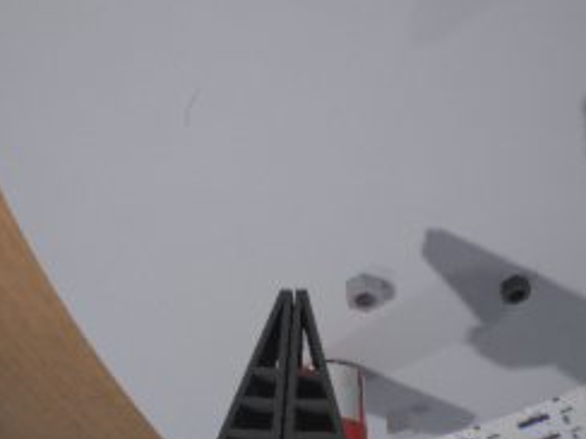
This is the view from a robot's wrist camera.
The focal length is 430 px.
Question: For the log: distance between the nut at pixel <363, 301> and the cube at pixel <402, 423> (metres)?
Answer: 0.162

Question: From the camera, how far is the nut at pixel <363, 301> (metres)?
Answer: 0.234

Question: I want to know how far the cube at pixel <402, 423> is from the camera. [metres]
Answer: 0.324

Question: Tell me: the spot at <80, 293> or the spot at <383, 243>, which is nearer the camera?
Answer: spot at <383, 243>

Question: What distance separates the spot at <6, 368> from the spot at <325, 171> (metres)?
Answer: 2.338

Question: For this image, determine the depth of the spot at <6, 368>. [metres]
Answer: 1.803

